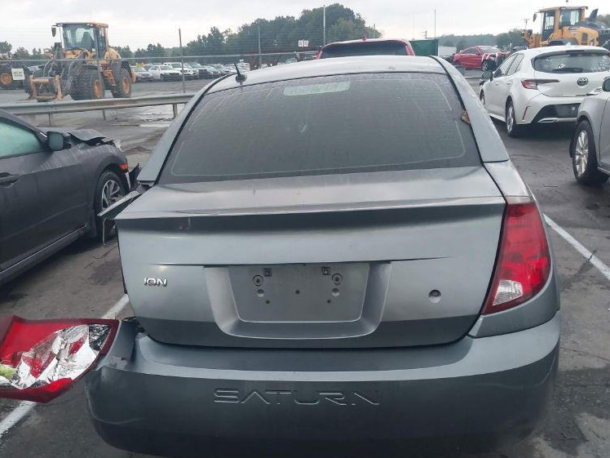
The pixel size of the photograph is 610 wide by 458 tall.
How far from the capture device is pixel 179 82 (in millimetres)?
20740

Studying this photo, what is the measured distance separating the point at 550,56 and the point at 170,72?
18.3m

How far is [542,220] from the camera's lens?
2.11 meters

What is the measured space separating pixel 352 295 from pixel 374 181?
469 mm

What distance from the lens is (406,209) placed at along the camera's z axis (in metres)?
1.87

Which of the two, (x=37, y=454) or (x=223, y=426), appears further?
(x=37, y=454)

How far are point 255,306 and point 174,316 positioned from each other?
0.30 metres

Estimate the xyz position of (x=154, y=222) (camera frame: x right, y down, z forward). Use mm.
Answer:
(-544, -24, 2022)

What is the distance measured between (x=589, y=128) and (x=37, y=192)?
6.22m

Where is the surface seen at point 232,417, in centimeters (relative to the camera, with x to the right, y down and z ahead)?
(-24, 64, 190)

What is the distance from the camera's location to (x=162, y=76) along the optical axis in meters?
28.3

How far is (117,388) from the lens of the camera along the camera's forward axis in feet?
6.58

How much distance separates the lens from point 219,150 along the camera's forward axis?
2.52m

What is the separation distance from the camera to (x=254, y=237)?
6.32 ft

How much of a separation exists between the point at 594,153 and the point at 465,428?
19.6ft

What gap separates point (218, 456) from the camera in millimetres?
1985

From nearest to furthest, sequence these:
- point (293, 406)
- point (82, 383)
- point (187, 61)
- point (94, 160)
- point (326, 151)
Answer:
point (293, 406) < point (326, 151) < point (82, 383) < point (94, 160) < point (187, 61)

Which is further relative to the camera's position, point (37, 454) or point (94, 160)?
point (94, 160)

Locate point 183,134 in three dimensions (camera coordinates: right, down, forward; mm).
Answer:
(-584, -456, 2701)

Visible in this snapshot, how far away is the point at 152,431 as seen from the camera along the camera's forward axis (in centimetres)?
199

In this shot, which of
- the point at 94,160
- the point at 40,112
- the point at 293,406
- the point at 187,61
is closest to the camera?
the point at 293,406

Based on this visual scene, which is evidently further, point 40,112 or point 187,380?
point 40,112

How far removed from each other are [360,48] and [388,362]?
29.2ft
